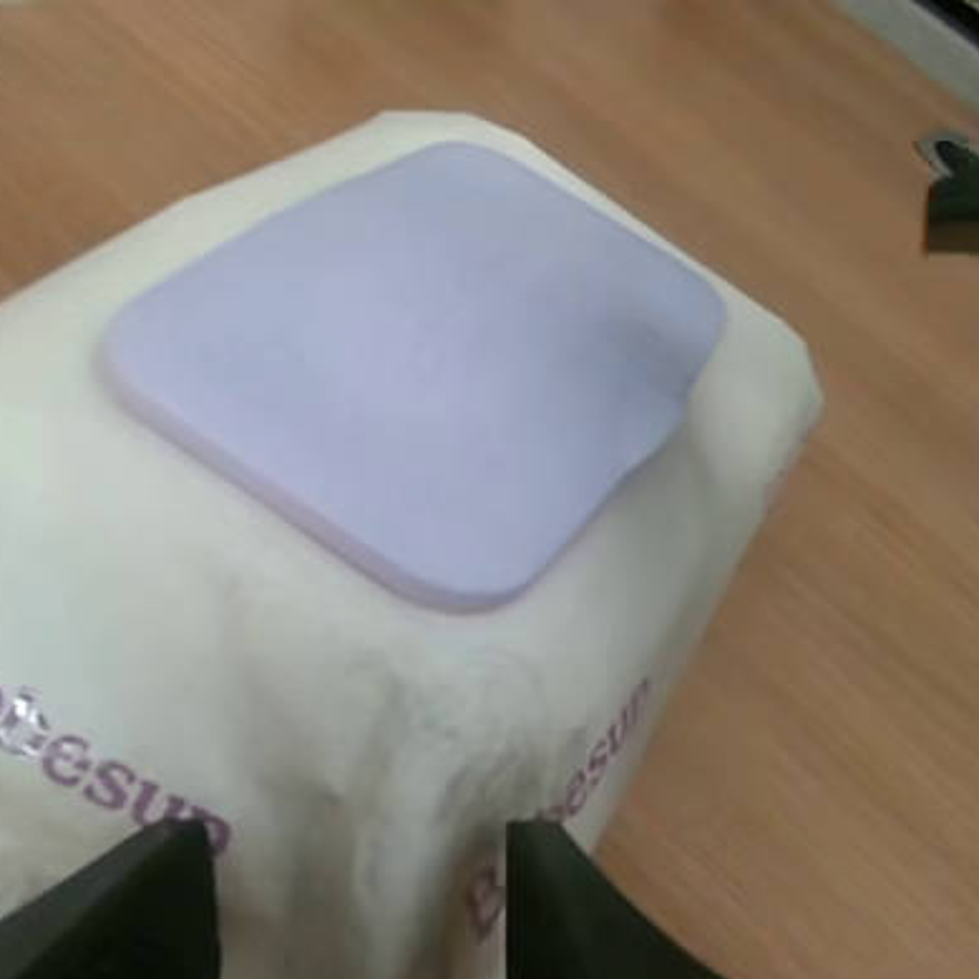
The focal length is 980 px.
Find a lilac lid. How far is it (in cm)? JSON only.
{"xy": [419, 366], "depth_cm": 14.5}
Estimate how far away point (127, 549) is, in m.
0.12
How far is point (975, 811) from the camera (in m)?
0.25
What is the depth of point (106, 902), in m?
0.09
